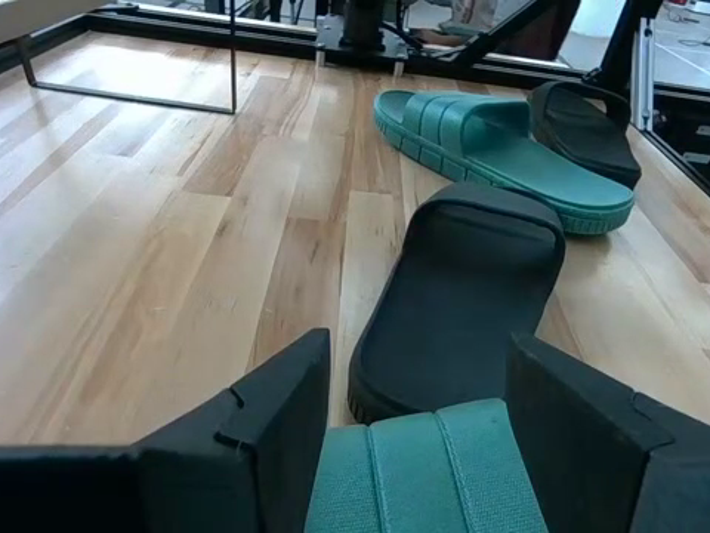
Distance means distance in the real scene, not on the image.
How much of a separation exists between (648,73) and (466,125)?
387 mm

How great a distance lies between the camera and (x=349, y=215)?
373 millimetres

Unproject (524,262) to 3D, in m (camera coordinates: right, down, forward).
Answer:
(0.101, -0.002, 0.279)

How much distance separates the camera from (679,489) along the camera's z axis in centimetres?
5.0

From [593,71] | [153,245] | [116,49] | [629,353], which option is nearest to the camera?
[629,353]

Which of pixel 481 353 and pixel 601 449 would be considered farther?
pixel 481 353

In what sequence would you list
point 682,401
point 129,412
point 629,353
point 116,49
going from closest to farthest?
point 129,412
point 682,401
point 629,353
point 116,49

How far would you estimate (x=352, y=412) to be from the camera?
23.2 cm

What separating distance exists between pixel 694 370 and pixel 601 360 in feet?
0.20

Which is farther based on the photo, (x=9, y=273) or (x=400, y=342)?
(x=9, y=273)

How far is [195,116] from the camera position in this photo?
1.606 ft

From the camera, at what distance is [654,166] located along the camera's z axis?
20.24 inches

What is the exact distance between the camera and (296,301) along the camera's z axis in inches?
11.55

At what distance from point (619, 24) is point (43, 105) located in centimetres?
71.0

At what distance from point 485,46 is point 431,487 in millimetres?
661

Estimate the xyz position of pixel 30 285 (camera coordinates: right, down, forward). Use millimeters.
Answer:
(-185, 11, 282)

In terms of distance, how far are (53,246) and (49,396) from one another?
0.12 meters

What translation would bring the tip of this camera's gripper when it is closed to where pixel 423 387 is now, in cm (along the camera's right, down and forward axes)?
(1.5, 3.4, 10.5)

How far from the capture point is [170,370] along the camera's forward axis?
0.804 ft

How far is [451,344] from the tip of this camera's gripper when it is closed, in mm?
135

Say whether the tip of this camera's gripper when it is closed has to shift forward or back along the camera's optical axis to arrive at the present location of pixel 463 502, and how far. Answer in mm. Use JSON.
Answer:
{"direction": "forward", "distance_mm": 31}

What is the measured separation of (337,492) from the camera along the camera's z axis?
14.5 centimetres

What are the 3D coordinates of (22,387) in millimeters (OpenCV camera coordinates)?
(-155, 56, 230)

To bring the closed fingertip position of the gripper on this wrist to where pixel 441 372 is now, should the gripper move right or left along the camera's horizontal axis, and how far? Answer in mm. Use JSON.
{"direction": "right", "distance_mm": 25}

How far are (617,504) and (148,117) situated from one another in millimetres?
506

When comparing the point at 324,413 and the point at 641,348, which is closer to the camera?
the point at 324,413

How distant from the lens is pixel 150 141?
0.44 metres
